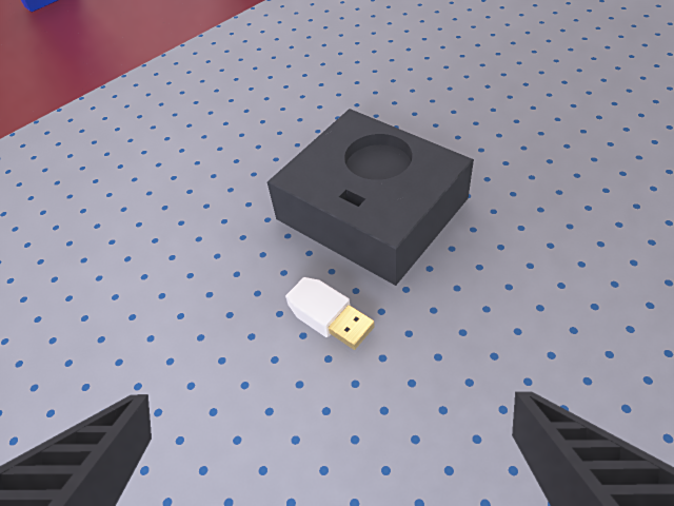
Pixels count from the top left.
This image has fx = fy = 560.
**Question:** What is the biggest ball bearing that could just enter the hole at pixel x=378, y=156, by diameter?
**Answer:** 2.8cm

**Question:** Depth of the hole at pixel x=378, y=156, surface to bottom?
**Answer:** 0.6cm

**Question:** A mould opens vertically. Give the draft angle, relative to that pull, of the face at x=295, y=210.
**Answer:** 0 degrees

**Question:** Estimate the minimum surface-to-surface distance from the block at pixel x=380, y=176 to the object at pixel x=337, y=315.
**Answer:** 1.9cm

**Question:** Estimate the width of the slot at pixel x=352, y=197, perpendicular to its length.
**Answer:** 0.5cm

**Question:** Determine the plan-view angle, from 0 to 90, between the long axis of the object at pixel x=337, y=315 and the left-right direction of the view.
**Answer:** 39 degrees

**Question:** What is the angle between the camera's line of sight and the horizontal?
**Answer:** 51 degrees

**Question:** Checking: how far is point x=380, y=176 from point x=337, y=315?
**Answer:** 6.4cm

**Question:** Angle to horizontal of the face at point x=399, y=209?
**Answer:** 0 degrees

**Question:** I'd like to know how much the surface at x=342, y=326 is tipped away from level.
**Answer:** 0 degrees

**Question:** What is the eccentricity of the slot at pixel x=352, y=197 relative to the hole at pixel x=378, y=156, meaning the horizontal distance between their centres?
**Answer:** 2.6cm

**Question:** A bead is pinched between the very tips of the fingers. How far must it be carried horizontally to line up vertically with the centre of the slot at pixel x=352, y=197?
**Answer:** 10.2cm

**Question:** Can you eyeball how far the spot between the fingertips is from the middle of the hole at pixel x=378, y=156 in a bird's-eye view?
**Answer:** 12.6cm

